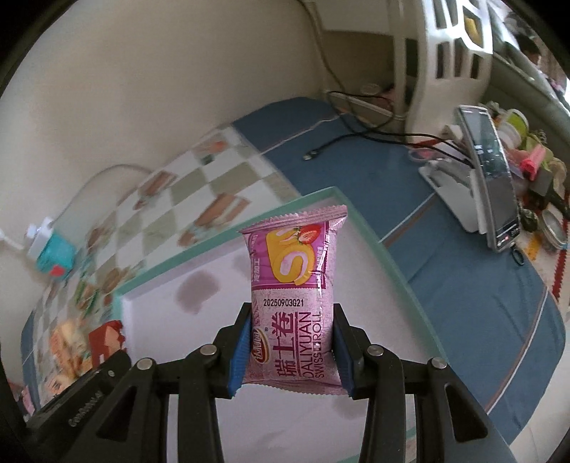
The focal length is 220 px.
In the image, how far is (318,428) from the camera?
120 millimetres

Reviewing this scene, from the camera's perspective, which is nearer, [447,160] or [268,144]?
[447,160]

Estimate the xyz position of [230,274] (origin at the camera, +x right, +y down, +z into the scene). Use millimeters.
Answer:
(-56, 43, 217)

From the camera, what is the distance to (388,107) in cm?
34.6

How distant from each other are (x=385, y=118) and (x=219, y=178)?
30.5 cm

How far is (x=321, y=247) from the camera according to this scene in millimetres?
104

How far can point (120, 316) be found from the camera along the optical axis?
19.7 centimetres

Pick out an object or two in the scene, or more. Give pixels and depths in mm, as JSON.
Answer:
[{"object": "pink Swiss roll packet", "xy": [294, 295], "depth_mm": 95}, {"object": "white stand", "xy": [452, 196], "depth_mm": 212}]

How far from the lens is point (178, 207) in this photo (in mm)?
303

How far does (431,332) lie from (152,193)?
1.448 feet

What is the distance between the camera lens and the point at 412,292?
17.0 cm

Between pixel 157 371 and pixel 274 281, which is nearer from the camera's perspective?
pixel 157 371

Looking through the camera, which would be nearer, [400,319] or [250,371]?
[250,371]

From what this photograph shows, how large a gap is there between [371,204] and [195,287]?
0.709 ft

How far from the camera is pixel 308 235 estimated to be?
0.351ft

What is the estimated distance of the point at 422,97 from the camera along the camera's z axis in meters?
0.213

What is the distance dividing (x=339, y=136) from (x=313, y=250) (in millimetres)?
276

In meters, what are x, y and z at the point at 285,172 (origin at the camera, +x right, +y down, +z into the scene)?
(0.000, -0.079, 0.289)
